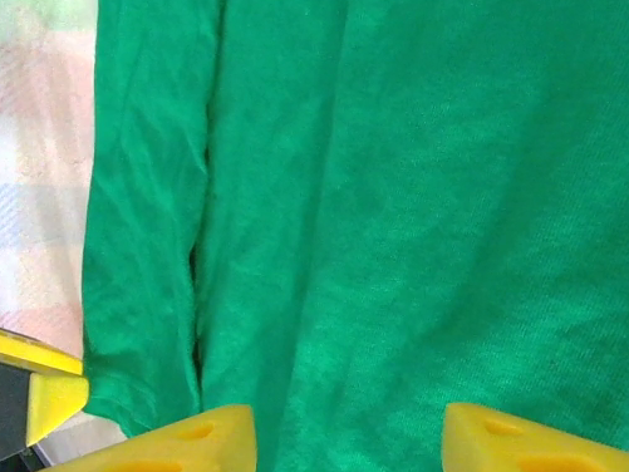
<question>Estimate the distance that separates the spot at pixel (614,205) and the spot at pixel (99,291). Answer in cm.</question>
<answer>24.8 centimetres.</answer>
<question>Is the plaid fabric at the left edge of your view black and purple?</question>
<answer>No, the plaid fabric is in pale colours such as pink, white, blue and green.</answer>
<question>Is the spot at pixel (229,305) nearer the camera than the spot at pixel (334,67), or is it the reverse?</question>
<answer>The spot at pixel (334,67).</answer>
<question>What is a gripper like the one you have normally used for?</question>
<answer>Grasping and holding objects</answer>
<question>What's the camera depth reading for the spot at pixel (614,205)? Answer in cm.</question>
<answer>9.3 centimetres.</answer>
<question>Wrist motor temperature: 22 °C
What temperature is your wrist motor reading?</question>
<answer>22 °C</answer>
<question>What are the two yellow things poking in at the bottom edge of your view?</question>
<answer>They look like the fingertips of my own gripper.</answer>
<question>Compute the depth of the green t-shirt at (446,192) in camera coordinates. Answer in cm.</question>
<answer>11.9 centimetres.</answer>
